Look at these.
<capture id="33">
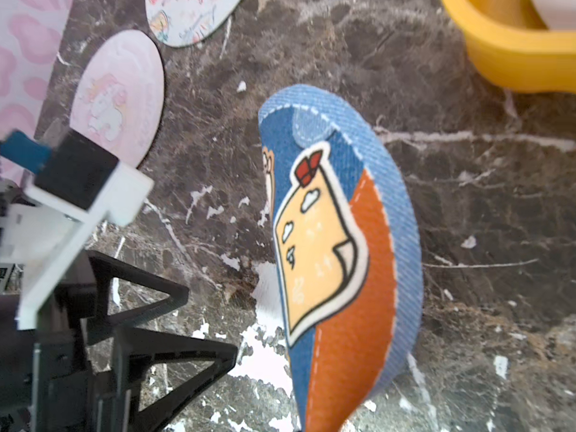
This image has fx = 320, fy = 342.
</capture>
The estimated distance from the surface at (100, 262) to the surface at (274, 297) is thirteen centimetres.
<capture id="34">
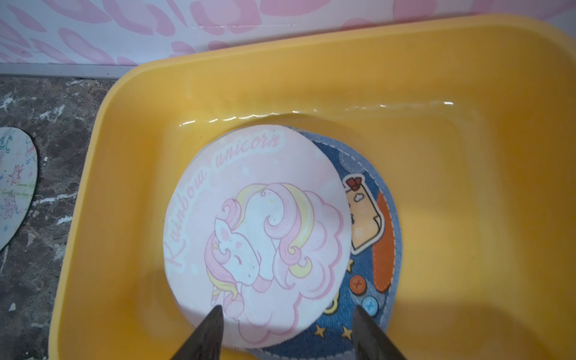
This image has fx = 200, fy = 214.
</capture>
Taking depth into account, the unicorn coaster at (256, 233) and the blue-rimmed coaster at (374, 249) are ten centimetres apart.
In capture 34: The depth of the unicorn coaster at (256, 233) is eighteen centimetres.
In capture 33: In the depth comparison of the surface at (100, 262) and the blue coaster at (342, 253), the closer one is the blue coaster at (342, 253).
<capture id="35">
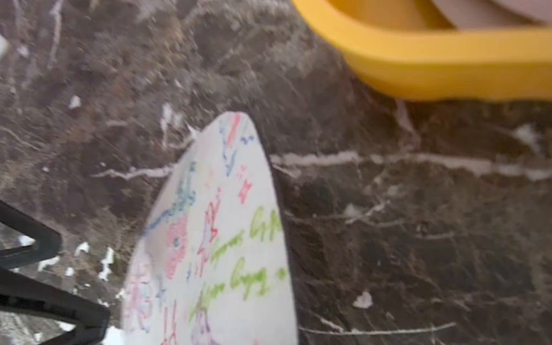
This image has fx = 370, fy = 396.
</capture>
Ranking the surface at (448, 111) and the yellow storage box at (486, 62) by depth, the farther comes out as the surface at (448, 111).
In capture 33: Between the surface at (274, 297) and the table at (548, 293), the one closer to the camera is the table at (548, 293).
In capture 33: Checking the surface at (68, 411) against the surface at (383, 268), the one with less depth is the surface at (383, 268).
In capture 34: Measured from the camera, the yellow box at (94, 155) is seventeen centimetres away.
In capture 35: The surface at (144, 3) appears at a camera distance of twenty-six centimetres.
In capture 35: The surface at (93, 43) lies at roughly twenty-six centimetres from the camera.
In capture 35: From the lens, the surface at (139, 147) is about twenty-three centimetres away.
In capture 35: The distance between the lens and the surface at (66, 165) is twenty-five centimetres.
